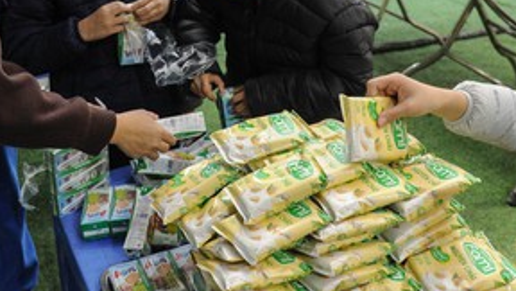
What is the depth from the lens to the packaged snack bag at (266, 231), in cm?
130.8
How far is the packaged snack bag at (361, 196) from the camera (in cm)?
135.6
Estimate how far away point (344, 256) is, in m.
1.319
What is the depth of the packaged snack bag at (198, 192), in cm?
144.7
